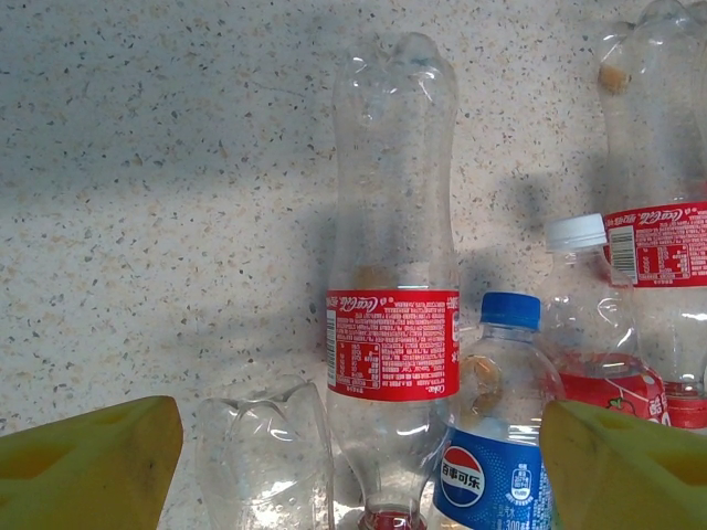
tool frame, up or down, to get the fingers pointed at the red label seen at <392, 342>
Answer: down
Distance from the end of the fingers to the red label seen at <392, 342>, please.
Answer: around 83 millimeters
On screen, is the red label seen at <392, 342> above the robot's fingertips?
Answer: yes
